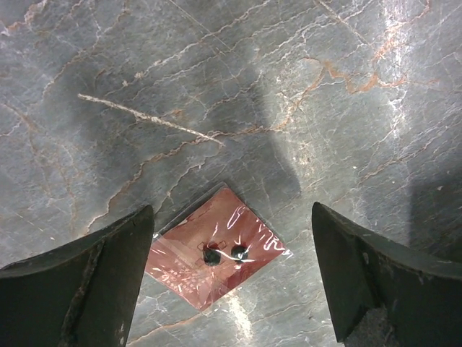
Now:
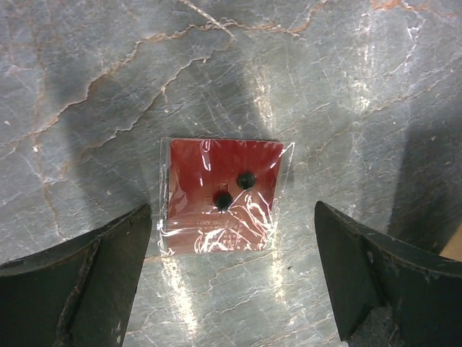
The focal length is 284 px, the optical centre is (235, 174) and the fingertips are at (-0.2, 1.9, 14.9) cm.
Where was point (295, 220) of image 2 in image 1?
[308, 278]
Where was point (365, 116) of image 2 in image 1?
[361, 181]
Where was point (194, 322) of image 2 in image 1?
out of view
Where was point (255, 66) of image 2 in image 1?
[245, 162]
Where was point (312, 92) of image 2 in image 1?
[303, 172]
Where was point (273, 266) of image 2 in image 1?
[294, 318]
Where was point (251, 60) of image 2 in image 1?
[241, 158]
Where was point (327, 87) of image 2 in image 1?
[317, 166]
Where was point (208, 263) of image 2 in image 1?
[232, 321]
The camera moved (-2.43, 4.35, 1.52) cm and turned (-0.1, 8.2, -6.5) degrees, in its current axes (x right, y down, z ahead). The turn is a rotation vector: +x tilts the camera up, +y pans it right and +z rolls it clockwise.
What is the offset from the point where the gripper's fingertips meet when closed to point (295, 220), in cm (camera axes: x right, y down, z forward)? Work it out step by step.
Match in image 1: (308, 278)
Lens distortion: small
Without the rotation = (308, 278) rotated by (0.1, -8.2, 6.5) degrees = (254, 280)
Shift in y = 280 - 220 = 60 px
Pixels from centre = 280 - 174 = 106 px
Depth = (focal length × move down - pixels from centre × move ahead) / shift = (284 × 4.35 - 106 × 1.52) / 60 = (1235.4 - 161.12) / 60 = 1074.28 / 60 = 17.9 cm
Right of the camera = (x - centre x) × depth / focal length = (295 - 235) × 17.9 / 284 = 3.8 cm
Down from the camera = (y - centre y) × depth / focal length = (220 - 174) × 17.9 / 284 = 2.9 cm
From the fingertips = (right, down, depth) - fingertips = (3.8, 2.9, 17.9) - (-0.2, 1.9, 14.9) = (4.0, 1.0, 3.0) cm
Between the fingers? no
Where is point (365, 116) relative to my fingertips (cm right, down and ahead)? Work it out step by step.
Match in image 1: (361, 181)
Lens distortion: small
Without the rotation = (361, 181) rotated by (0.1, -8.2, 6.5) degrees = (314, 191)
Shift in y = 191 - 116 = 75 px
Pixels from centre = 191 - 174 = 17 px
Depth = (focal length × move down - pixels from centre × move ahead) / shift = (284 × 4.35 - 17 × 1.52) / 75 = (1235.4 - 25.84) / 75 = 1209.56 / 75 = 16.1 cm
Right of the camera = (x - centre x) × depth / focal length = (365 - 235) × 16.1 / 284 = 7.4 cm
Down from the camera = (y - centre y) × depth / focal length = (116 - 174) × 16.1 / 284 = -3.3 cm
From the fingertips = (right, down, depth) - fingertips = (7.4, -3.3, 16.1) - (-0.2, 1.9, 14.9) = (7.6, -5.2, 1.2) cm
Between the fingers? no
